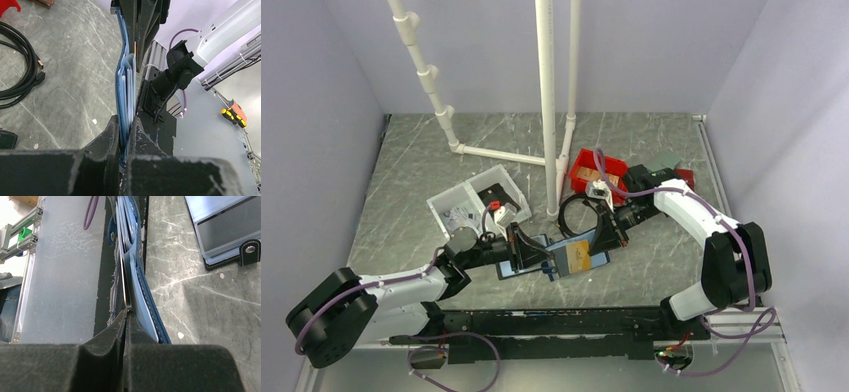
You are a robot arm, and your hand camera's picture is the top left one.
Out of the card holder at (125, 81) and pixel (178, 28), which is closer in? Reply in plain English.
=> Of the card holder at (125, 81) and pixel (178, 28), nearest the camera position is the card holder at (125, 81).
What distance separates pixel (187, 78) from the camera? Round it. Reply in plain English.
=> Along the camera's viewing axis, pixel (187, 78) is 41cm out.
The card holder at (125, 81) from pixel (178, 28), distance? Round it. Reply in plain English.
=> From the card holder at (125, 81) to pixel (178, 28) it is 61cm.
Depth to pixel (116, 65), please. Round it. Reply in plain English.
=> Pixel (116, 65) sits 46cm from the camera.
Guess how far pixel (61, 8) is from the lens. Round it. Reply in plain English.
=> Pixel (61, 8) has a depth from the camera of 45cm.
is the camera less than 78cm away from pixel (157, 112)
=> yes
